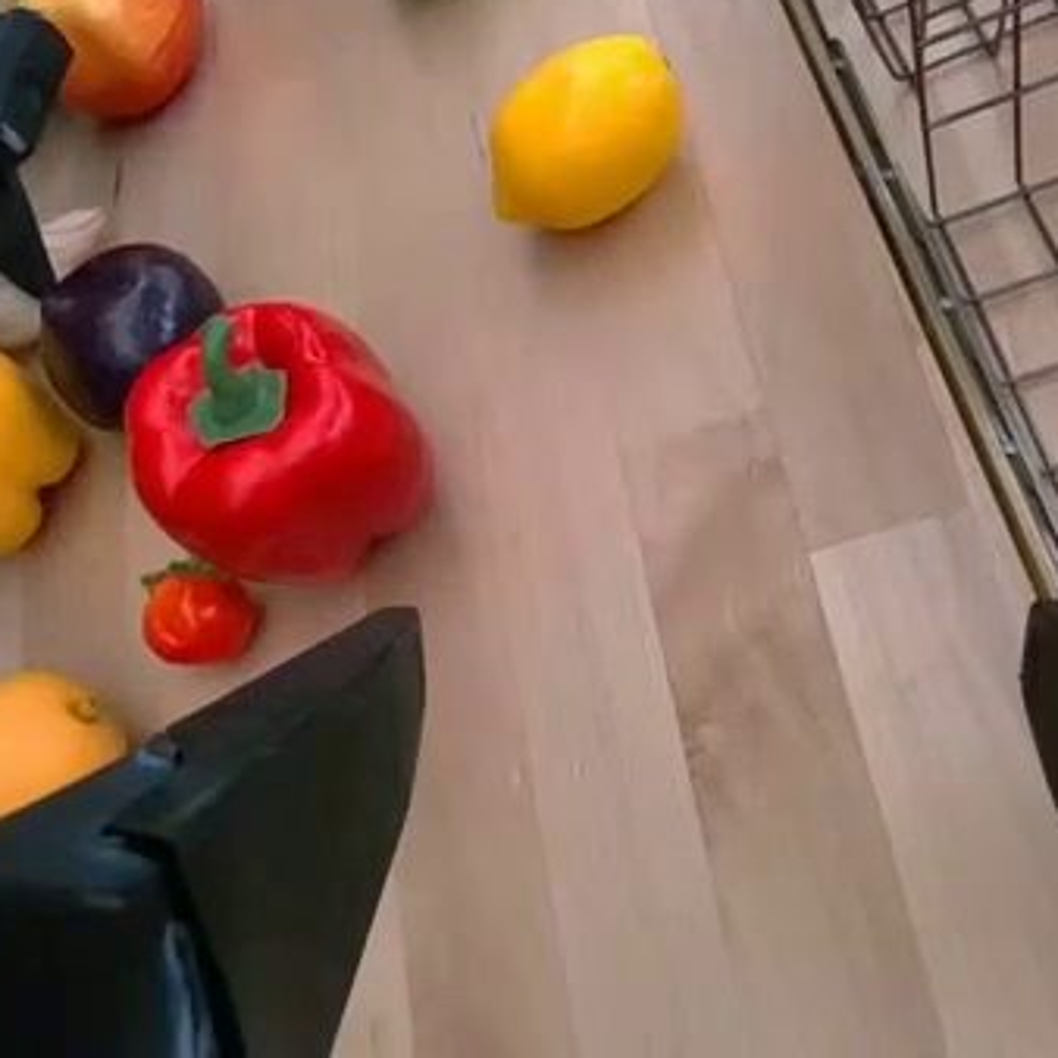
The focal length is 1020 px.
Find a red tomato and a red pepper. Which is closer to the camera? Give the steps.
Red tomato: at (201, 615), depth ≈ 32.0 cm
Red pepper: at (280, 452), depth ≈ 27.3 cm
Compare the depths: 27.3 < 32.0
Closer to the camera: red pepper
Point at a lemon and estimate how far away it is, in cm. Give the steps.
Location: (586, 123)
Edges: (493, 133), (677, 133)
Size in pixels = 677 − 493 = 184 px
True size ≈ 5.9 cm
Depth = focal length × true size / size in pixels = 1020 × 5.9 / 184 = 32.7 cm
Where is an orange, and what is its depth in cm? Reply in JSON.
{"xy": [29, 734], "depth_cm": 30.3}
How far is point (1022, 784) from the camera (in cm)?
25.9
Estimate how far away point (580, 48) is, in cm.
32.3
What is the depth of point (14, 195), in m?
0.356
